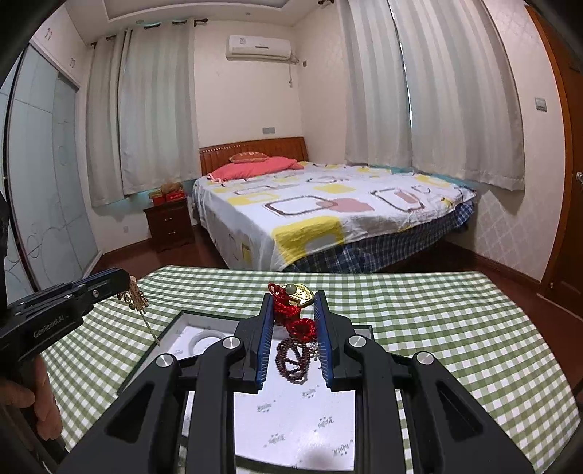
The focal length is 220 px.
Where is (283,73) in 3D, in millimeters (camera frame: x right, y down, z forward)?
(-151, -2293, 2367)

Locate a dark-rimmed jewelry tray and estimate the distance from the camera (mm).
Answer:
(175,321), 341 mm

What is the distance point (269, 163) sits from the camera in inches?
85.77

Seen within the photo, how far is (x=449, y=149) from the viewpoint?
1.15 metres

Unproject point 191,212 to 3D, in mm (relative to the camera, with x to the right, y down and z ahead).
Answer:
(-1183, -362, 2362)

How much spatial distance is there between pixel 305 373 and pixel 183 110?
257.8 centimetres

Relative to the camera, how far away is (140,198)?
6.572 feet

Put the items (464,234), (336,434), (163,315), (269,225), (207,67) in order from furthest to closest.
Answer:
(207,67)
(464,234)
(269,225)
(163,315)
(336,434)

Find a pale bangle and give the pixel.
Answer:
(204, 339)

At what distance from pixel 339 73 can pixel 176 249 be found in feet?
8.35

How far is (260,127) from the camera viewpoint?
2.51m

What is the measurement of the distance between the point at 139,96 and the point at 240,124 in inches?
51.42

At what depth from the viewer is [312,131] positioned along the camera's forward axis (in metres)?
2.61

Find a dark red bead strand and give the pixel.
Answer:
[293, 359]

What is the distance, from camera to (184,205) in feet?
6.53

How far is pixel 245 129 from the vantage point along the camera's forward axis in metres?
2.43

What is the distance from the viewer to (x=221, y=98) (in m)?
2.15

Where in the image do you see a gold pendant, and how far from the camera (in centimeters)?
(301,294), 12.7 centimeters

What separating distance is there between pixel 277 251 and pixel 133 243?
2.40m

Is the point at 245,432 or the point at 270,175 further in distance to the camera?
the point at 270,175

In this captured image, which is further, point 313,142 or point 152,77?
point 313,142

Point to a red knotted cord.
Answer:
(292, 321)
